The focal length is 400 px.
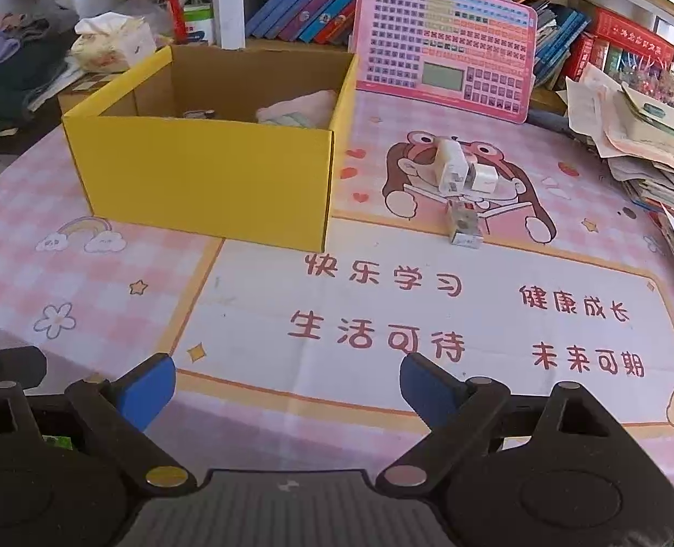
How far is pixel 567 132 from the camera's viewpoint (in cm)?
62.9

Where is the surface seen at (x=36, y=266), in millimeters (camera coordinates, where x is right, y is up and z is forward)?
(-282, 4, 308)

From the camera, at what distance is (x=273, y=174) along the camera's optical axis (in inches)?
11.77

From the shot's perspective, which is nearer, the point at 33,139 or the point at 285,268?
the point at 285,268

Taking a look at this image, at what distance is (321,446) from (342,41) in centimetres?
69.5

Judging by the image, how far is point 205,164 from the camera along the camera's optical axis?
0.30 metres

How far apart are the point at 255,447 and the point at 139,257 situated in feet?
0.66

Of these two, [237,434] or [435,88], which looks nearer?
[237,434]

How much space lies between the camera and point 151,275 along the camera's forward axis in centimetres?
31.9

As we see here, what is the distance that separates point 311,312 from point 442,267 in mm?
131

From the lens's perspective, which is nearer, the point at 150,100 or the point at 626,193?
the point at 150,100

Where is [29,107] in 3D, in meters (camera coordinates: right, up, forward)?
(-0.486, 0.269, 0.473)

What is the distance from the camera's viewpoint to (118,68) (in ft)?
1.72

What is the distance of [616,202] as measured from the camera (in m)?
0.49

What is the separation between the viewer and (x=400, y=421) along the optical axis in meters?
0.26

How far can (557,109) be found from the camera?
61.9 cm

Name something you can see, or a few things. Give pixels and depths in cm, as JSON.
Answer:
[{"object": "small box", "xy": [463, 227], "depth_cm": 38.0}, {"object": "desk", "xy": [245, 314], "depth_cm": 30.4}, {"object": "yellow box", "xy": [212, 183], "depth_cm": 31.3}]

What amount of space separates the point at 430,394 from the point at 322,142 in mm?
208
